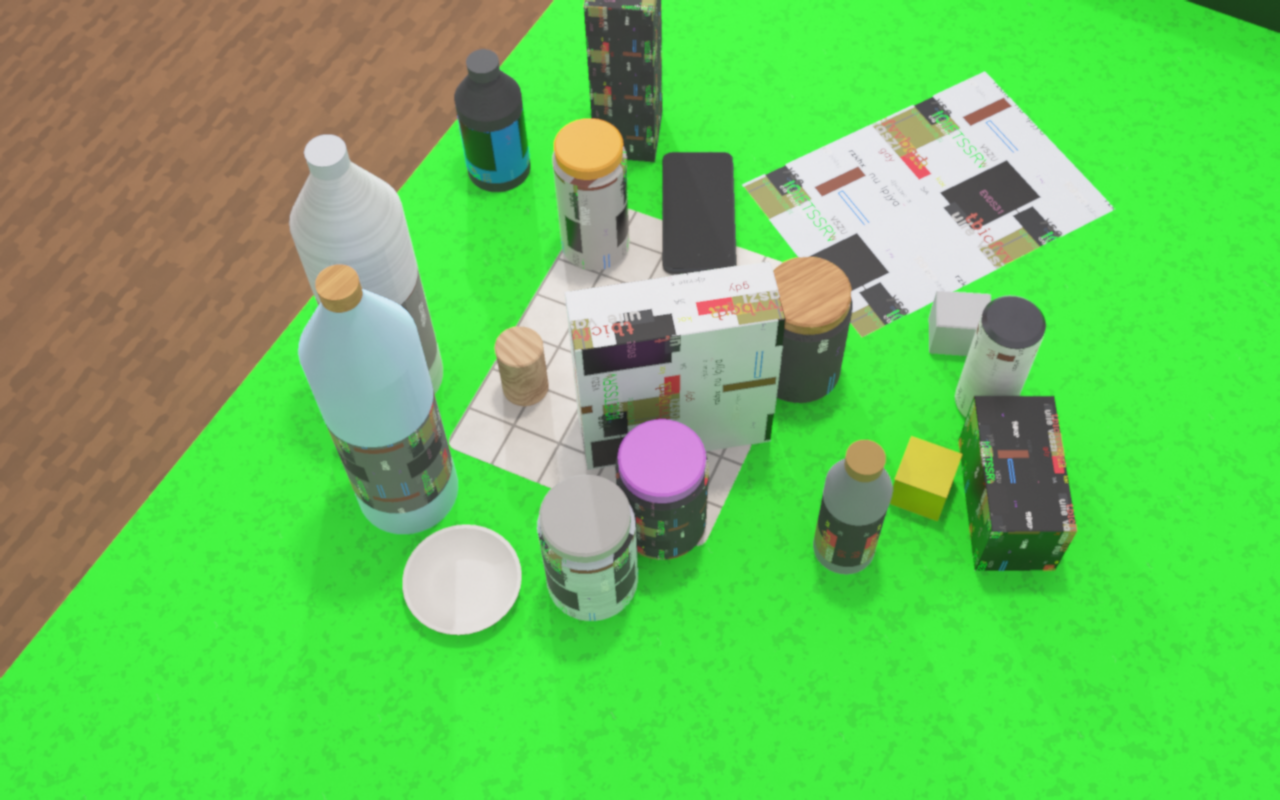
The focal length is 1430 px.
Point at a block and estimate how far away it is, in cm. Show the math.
Location: (955, 321)
Edge pixels: (956, 354), (961, 292)
Span in pixels = sqrt((961 - 956)^2 + (354 - 292)^2) = 62 px
Real span: about 5.7 cm
Depth = focal length * real span / span in pixels = 1430 * 5.7 / 62 = 131.5 cm
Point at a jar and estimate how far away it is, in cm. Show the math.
Location: (591, 193)
Edge pixels: (556, 195), (627, 193)
Span in pixels = sqrt((627 - 556)^2 + (195 - 193)^2) = 71 px
Real span: about 6.4 cm
Depth = focal length * real span / span in pixels = 1430 * 6.4 / 71 = 128.9 cm
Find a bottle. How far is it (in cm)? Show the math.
Location: (492, 125)
Edge pixels: (459, 126), (524, 115)
Span in pixels = sqrt((524 - 459)^2 + (126 - 115)^2) = 66 px
Real span: about 6.2 cm
Depth = focal length * real span / span in pixels = 1430 * 6.2 / 66 = 134.3 cm
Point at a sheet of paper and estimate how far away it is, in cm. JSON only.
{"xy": [928, 199], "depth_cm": 140.5}
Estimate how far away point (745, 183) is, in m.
1.419
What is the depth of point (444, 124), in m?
2.297
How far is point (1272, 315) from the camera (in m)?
1.328
